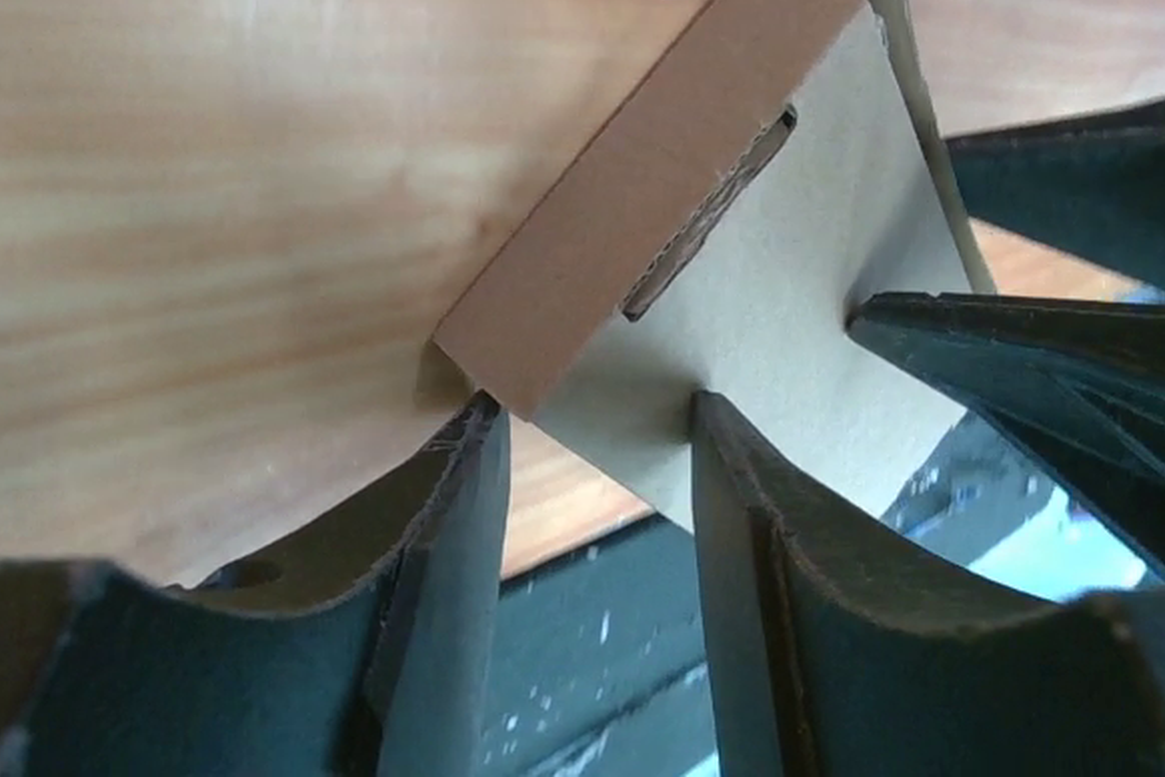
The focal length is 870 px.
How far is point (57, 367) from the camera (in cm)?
10.4
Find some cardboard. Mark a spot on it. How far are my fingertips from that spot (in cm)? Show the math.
Where the fingertips would meet: at (599, 406), depth ~ 14.9 cm
Cardboard: at (753, 205), depth ~ 13.4 cm
Forward = object depth - fingertip depth = 13.4 - 14.9 = -1.5 cm
Right of the fingertips ~ 2.4 cm
Down from the fingertips ~ -3.3 cm
Straight-line distance = sqrt(forward**2 + right**2 + down**2) = sqrt((-1.5)**2 + 2.4**2 + (-3.3)**2) = 4.3 cm
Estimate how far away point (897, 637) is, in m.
0.046
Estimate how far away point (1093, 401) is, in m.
0.140
